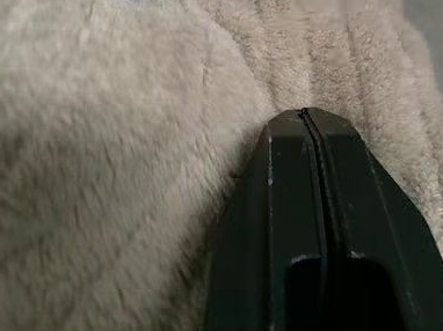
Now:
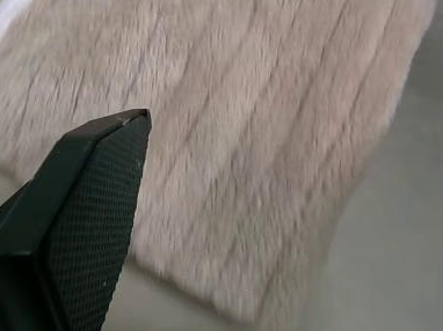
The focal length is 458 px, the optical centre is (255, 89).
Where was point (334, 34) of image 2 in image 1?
moved
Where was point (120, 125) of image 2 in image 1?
on the gripper
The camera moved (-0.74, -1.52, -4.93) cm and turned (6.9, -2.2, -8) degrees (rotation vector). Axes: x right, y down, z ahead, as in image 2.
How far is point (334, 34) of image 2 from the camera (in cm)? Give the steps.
Same point in image 1: it moved, so can't triangulate
Depth ≈ 15.6 cm
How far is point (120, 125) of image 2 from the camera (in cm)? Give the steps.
Same point in image 1: it moves with the camera, so can't triangulate
Depth ≈ 8.7 cm
